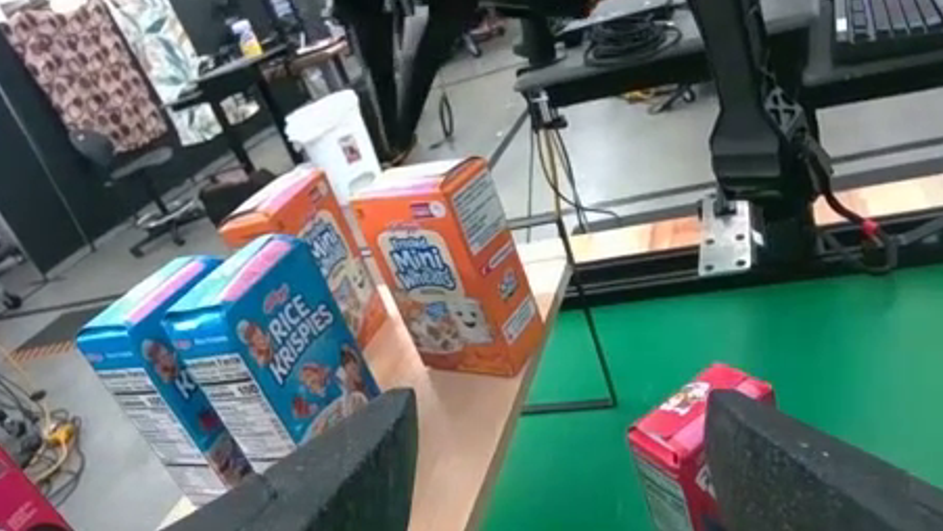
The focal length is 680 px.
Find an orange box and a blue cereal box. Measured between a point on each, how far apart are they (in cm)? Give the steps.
Orange box: pixel (427, 210), depth ≈ 35.6 cm
Blue cereal box: pixel (266, 343), depth ≈ 31.9 cm
Gap in the image plane ≈ 9.9 cm
Depth gap = 35.6 - 31.9 = 3.7 cm
Straight-line distance = √(gap in the image plane² + depth gap²) = √(9.9² + 3.7²) = 10.6 cm
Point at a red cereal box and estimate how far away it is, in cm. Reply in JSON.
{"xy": [665, 437], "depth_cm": 34.7}
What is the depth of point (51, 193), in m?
4.625
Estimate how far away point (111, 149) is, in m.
4.641
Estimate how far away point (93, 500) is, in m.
2.267
